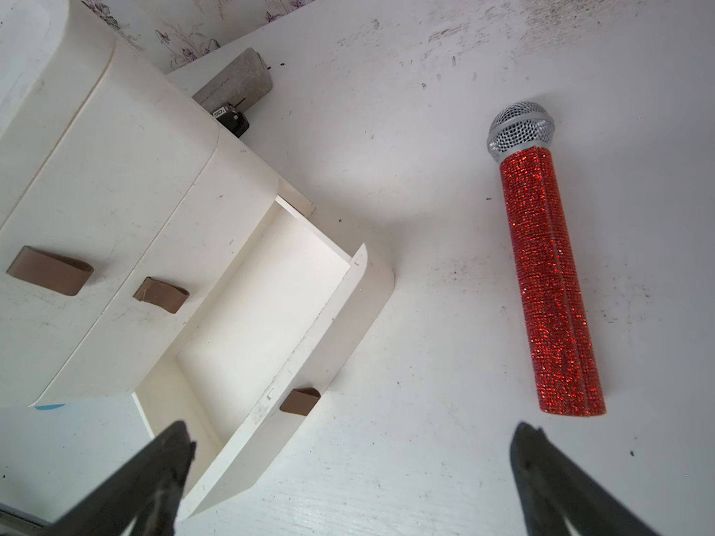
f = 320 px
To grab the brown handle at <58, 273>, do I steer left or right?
left

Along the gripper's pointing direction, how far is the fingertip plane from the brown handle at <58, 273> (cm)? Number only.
11.5

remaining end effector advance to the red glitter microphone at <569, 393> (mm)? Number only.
90

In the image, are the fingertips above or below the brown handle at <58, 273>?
below

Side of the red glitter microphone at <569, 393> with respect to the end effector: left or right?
right

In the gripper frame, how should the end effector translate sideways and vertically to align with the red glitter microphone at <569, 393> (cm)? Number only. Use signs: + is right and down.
[14.7, 7.9]

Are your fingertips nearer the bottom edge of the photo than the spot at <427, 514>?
no

